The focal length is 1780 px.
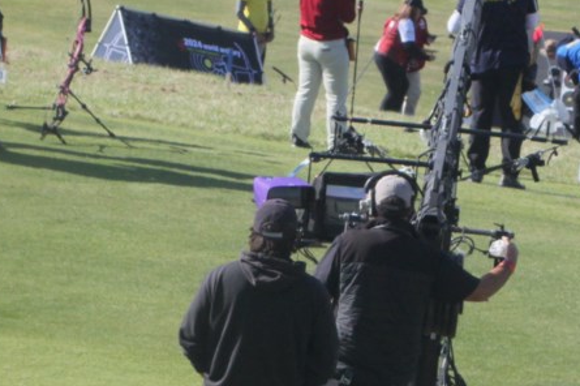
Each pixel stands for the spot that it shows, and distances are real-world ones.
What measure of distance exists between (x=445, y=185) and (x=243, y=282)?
7.26 feet

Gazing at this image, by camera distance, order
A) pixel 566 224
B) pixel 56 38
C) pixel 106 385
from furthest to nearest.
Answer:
1. pixel 56 38
2. pixel 566 224
3. pixel 106 385

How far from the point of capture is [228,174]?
720 inches

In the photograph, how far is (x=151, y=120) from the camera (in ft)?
75.4

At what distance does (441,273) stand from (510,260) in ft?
1.74

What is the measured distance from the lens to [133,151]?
1917 centimetres

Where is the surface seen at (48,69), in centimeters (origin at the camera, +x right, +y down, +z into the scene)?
(-362, -185, 2673)

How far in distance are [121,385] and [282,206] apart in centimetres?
387

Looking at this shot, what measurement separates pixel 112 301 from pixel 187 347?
5.22m

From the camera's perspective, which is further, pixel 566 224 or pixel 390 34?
pixel 390 34

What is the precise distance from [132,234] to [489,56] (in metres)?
4.63

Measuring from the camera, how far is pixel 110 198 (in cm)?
1636

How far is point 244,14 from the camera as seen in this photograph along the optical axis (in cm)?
2988

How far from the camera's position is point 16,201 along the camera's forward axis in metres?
15.8

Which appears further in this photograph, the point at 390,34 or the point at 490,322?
the point at 390,34

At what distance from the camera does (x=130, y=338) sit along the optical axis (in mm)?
12786

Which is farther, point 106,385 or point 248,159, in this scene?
point 248,159

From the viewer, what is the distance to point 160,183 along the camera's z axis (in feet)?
56.9

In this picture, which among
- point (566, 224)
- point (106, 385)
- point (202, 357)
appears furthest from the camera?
point (566, 224)

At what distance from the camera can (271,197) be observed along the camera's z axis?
33.8ft

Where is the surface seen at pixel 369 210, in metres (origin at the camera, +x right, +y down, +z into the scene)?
(0.42, 0.09, 9.33)

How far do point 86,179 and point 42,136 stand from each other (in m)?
2.24

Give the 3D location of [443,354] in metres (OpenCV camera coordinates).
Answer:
(0.89, 0.93, 10.27)
